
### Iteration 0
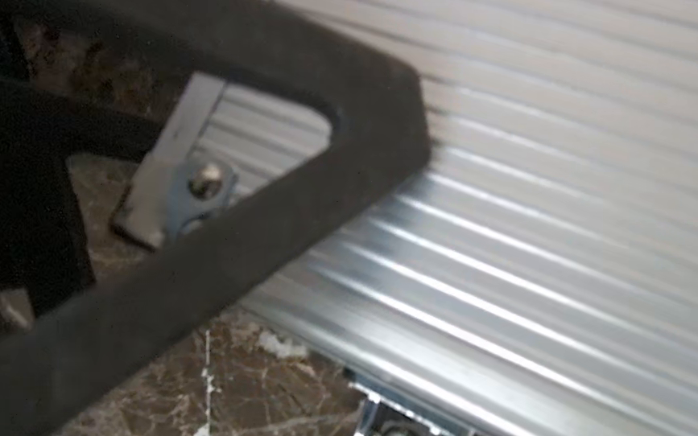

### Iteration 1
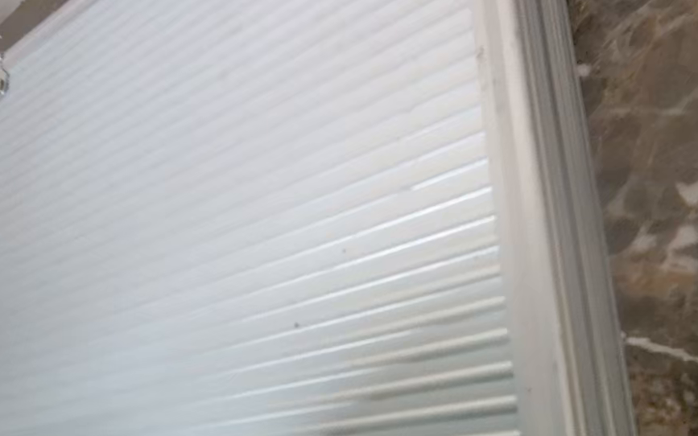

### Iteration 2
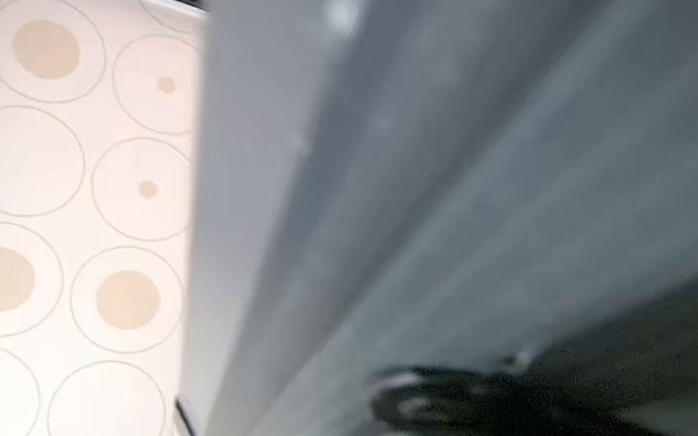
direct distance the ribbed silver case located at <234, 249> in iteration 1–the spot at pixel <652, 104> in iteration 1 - 0.114 m
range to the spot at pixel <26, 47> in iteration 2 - 0.629 m
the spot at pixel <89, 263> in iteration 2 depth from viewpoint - 0.595 m
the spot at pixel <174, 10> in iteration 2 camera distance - 0.678 m
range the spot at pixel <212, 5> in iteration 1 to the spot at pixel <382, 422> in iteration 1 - 0.113 m
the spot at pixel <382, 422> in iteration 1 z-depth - 0.091 m
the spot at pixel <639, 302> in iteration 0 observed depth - 0.072 m
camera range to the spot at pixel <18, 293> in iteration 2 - 0.572 m
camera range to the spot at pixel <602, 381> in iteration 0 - 0.070 m
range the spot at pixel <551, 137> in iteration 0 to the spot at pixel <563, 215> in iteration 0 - 0.013 m
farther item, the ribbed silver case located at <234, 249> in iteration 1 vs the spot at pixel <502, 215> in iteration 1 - the ribbed silver case located at <234, 249> in iteration 1
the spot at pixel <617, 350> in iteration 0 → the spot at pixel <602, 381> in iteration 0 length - 0.005 m
